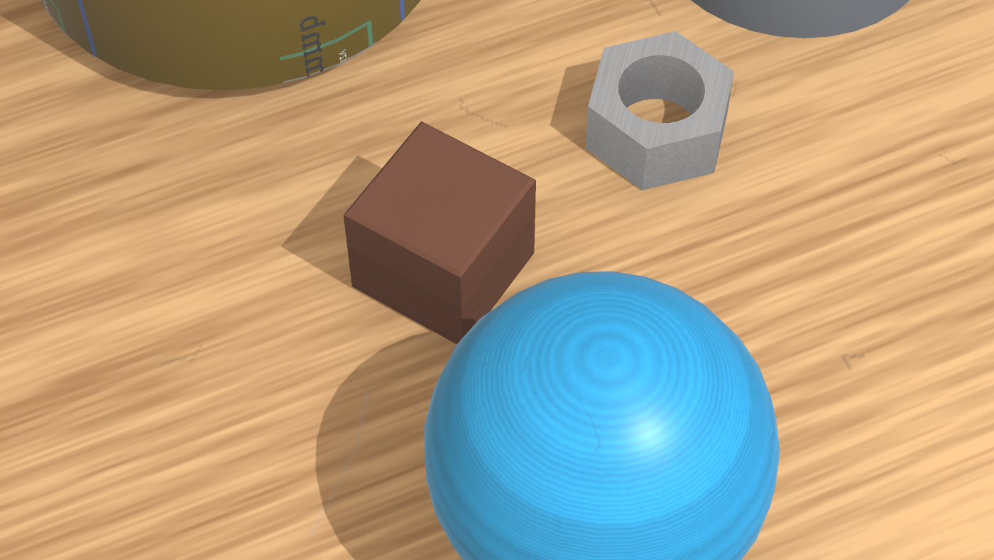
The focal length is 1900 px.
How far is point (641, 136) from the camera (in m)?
0.358
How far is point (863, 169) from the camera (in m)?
0.371
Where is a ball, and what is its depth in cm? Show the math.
Position in the image: (601, 428)
Opposite edges: (427, 415), (774, 415)
Size in pixels = 774 − 427 = 347 px
Physical size ≈ 5.4 cm
Depth = focal length × physical size ÷ size in pixels = 1900 × 5.4 ÷ 347 = 29.6 cm
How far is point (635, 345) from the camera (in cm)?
28.3
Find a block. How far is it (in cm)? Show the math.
Position in the image: (441, 232)
Opposite edges: (396, 311), (483, 152)
Size in pixels = √((483 − 396)² + (311 − 152)²) = 181 px
Physical size ≈ 3.4 cm
Depth = focal length × physical size ÷ size in pixels = 1900 × 3.4 ÷ 181 = 35.7 cm
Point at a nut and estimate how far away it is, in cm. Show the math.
Position in the image: (659, 79)
Opposite edges: (640, 188), (675, 31)
Size in pixels = √((675 − 640)² + (188 − 31)²) = 161 px
Physical size ≈ 3.2 cm
Depth = focal length × physical size ÷ size in pixels = 1900 × 3.2 ÷ 161 = 37.8 cm
